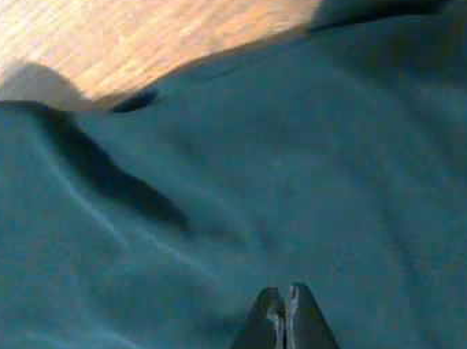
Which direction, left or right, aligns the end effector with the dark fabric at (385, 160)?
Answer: Right.
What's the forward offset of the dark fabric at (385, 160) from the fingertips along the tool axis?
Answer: 114 millimeters.
